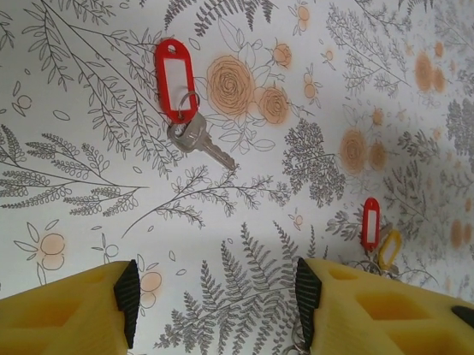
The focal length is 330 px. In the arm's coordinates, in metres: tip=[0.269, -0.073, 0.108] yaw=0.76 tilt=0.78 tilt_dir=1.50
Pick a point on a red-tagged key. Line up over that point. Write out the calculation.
Red-tagged key: pixel (173, 62)
Spot straight below the gripper: (106, 227)
Gap right in the image: about 0.037 m
Gap up in the image: about 0.091 m
Image right, in the arm's axes = (cos(yaw), sin(yaw)) = (cos(0.76), sin(0.76)) = (0.725, 0.689)
Image up, in the arm's axes = (-sin(yaw), cos(yaw)) = (-0.689, 0.725)
Move = gap right * image right + gap up * image up = 0.037 * (0.725, 0.689) + 0.091 * (-0.689, 0.725) = (-0.036, 0.091) m
Goal = tip + move = (0.269, -0.073) + (-0.036, 0.091) = (0.233, 0.018) m
Distance to move = sqrt((-0.036)^2 + 0.091^2) = 0.098 m
Lined up before moving (within 0.02 m)? 0.098 >= 0.02, so no
